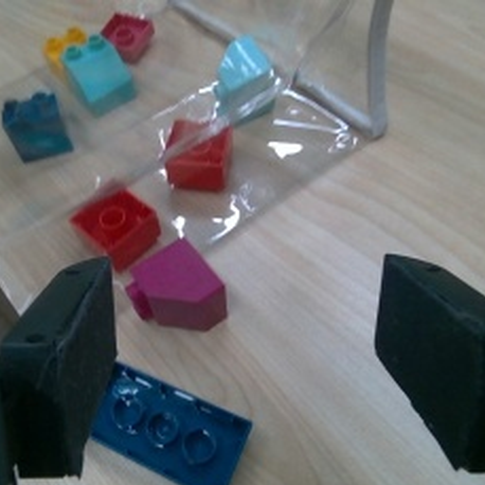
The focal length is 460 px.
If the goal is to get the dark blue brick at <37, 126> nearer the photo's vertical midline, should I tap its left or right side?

left

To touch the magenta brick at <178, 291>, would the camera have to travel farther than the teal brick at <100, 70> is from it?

no

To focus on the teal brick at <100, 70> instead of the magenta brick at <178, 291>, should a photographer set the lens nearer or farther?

farther

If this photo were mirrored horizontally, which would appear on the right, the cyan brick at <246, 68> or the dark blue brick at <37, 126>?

the dark blue brick

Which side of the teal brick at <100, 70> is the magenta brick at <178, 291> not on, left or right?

left

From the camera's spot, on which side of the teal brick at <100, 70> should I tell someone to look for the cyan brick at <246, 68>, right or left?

right

